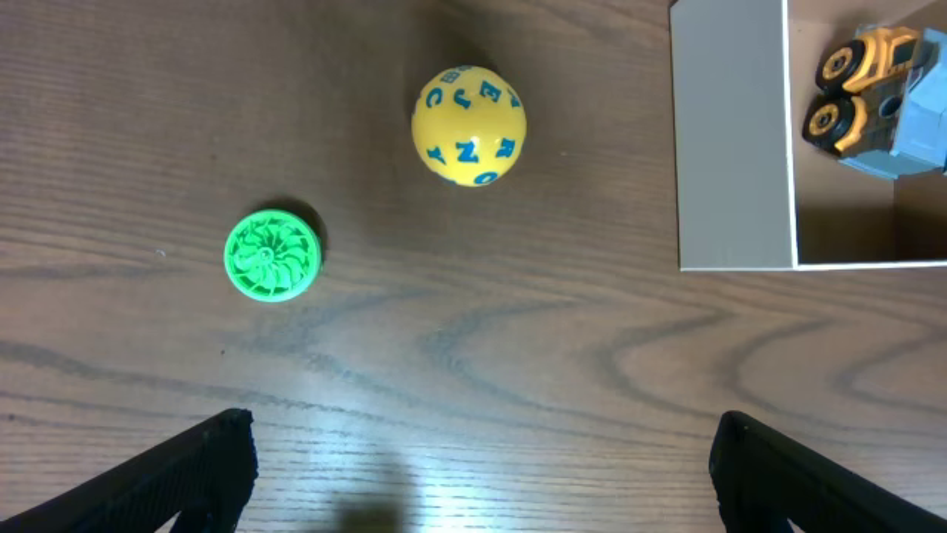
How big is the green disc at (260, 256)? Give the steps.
Real size: about 5.2 cm
Edges: (224, 256), (320, 256)
Size in pixels = 320 - 224 = 96 px
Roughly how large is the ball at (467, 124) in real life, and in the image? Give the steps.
Real size: about 6.2 cm
Edges: (427, 84), (509, 167)
Size in pixels = sqrt((509 - 427)^2 + (167 - 84)^2) = 117 px
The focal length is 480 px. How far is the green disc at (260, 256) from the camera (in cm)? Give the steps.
Depth = focal length * real size / size in pixels = 480 * 5.2 / 96 = 26.0 cm
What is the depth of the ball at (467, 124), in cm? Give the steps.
Depth = focal length * real size / size in pixels = 480 * 6.2 / 117 = 25.4 cm
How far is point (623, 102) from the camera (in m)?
0.330
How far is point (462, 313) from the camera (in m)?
0.310
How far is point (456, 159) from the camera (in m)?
0.256
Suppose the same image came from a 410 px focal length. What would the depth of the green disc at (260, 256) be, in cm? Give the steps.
Depth = focal length * real size / size in pixels = 410 * 5.2 / 96 = 22.2 cm
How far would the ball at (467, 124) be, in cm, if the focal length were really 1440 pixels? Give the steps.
Depth = focal length * real size / size in pixels = 1440 * 6.2 / 117 = 76.3 cm
